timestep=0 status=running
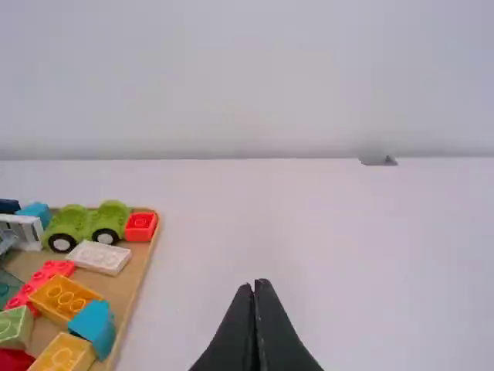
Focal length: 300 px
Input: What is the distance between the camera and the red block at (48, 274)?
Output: about 32 cm
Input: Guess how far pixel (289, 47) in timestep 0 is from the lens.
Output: about 49 cm
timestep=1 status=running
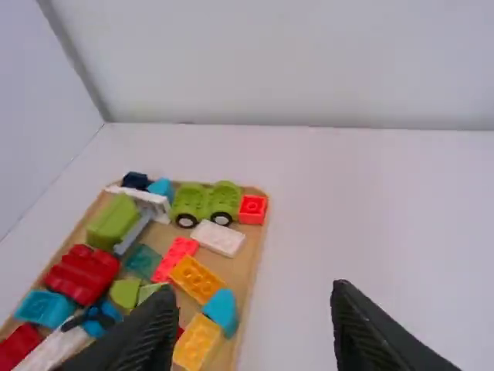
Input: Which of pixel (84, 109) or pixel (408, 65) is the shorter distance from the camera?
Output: pixel (408, 65)
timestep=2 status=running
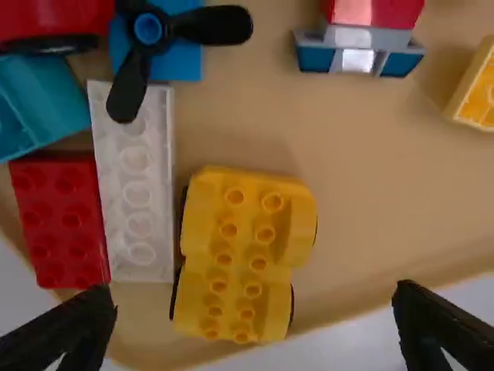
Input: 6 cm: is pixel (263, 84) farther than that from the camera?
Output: yes
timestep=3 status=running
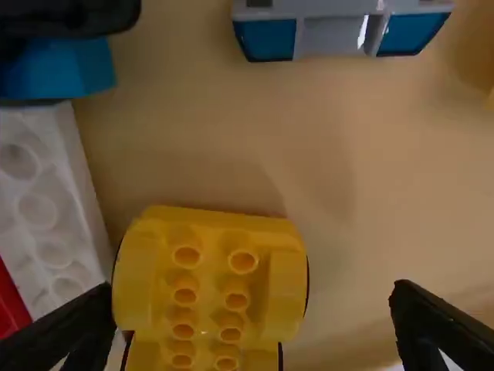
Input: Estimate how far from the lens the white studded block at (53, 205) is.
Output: about 9 cm
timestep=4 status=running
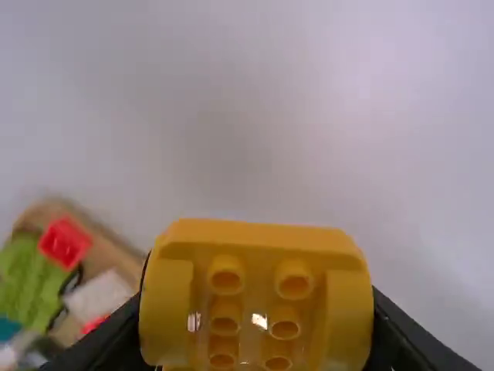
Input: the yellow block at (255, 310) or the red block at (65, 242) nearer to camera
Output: the yellow block
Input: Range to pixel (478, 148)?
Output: about 19 cm
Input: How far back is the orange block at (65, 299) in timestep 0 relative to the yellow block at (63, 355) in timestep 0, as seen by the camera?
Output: about 5 cm
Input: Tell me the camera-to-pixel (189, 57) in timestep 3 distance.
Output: about 9 cm
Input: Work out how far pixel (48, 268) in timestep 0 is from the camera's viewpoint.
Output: about 32 cm
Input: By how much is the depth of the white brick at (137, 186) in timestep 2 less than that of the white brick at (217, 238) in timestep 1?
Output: 24 cm
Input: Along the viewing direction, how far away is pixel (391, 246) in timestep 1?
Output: about 36 cm
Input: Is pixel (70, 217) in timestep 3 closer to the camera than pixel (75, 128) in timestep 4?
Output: yes
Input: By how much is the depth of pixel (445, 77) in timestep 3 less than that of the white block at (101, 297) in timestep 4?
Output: 18 cm
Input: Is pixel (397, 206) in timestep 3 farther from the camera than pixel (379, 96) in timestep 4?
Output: no
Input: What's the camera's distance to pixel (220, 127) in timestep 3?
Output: about 10 cm
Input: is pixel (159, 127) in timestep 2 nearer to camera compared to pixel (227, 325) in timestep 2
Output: yes
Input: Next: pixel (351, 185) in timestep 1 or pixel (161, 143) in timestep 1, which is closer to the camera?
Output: pixel (351, 185) in timestep 1
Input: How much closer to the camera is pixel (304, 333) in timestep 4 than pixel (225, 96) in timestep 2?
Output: 6 cm
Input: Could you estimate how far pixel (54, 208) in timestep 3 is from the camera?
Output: about 9 cm
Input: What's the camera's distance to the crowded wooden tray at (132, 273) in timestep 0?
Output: about 33 cm
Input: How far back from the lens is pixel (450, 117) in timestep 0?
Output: about 56 cm
